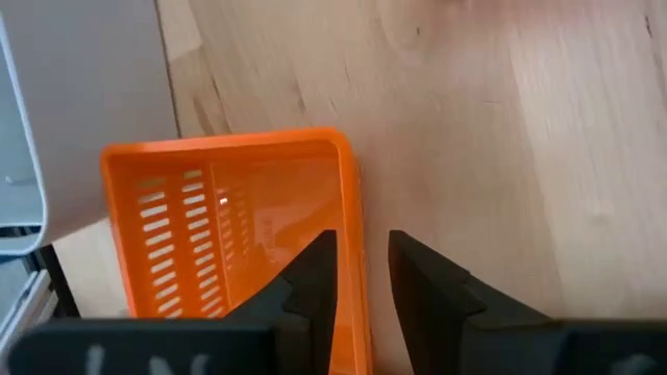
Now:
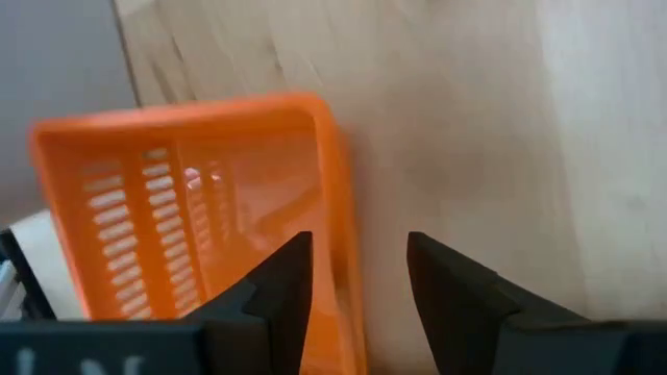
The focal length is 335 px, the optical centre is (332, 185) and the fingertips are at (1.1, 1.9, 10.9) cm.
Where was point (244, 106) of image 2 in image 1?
[274, 136]
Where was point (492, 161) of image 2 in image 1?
[480, 182]
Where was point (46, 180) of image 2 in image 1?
[110, 193]
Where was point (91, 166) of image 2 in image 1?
[143, 183]
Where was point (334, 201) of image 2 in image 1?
[351, 209]
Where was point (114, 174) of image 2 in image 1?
[160, 190]
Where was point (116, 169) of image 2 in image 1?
[162, 186]
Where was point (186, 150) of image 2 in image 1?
[218, 172]
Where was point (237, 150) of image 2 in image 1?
[260, 173]
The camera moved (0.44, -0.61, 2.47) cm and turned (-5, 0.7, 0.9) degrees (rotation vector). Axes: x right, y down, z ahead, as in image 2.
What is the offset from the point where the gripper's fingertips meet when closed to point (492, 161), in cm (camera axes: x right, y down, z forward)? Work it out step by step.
Match in image 1: (480, 182)
Lens distortion: small
Corrected for the turn = (480, 182) rotated by (5, -0.7, -0.9) degrees = (476, 150)
Disparity in x = 476 - 492 = -16 px
Pixels from centre = 476 - 332 = 144 px
Depth = (focal length * move right - pixels from centre * move ahead) / disparity = (335 * 0.44 - 144 * 2.47) / (-16) = (147.4 - 355.68) / (-16) = -208.28 / (-16) = 13.0 cm
Right of the camera = (x - centre x) * depth / focal length = (492 - 332) * 13.0 / 335 = 6.2 cm
Down from the camera = (y - centre y) * depth / focal length = (161 - 185) * 13.0 / 335 = -0.9 cm
From the fingertips = (right, down, depth) - fingertips = (6.2, -0.9, 13.0) - (1.1, 1.9, 10.9) = (5.1, -2.8, 2.1) cm
Between the fingers? no
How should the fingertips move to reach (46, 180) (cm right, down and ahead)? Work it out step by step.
Match in image 1: (110, 193)
Lens distortion: small
Corrected for the turn = (110, 193) rotated by (5, -0.7, -0.9) degrees = (104, 167)
Disparity in x = 104 - 46 = 58 px
Pixels from centre = 104 - 332 = -228 px
Depth = (focal length * move right - pixels from centre * move ahead) / disparity = (335 * 0.44 - (-228) * 2.47) / 58 = (147.4 - (-563.16)) / 58 = 710.56 / 58 = 12.3 cm
Right of the camera ≈ -10.7 cm
Down from the camera ≈ -0.2 cm
From the fingertips = (right, down, depth) - fingertips = (-10.7, -0.2, 12.3) - (1.1, 1.9, 10.9) = (-11.8, -2.1, 1.4) cm
Between the fingers? no
